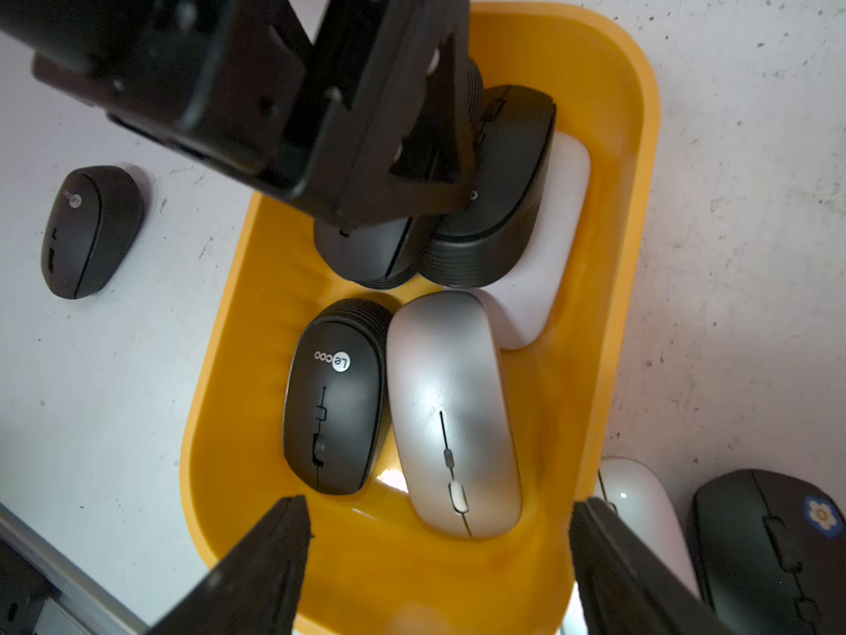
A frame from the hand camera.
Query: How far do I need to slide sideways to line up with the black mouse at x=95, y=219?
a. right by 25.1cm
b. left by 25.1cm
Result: b
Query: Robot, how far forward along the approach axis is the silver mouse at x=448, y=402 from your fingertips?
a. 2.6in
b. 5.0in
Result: a
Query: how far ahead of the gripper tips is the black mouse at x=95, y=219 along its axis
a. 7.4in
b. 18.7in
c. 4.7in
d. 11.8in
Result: a
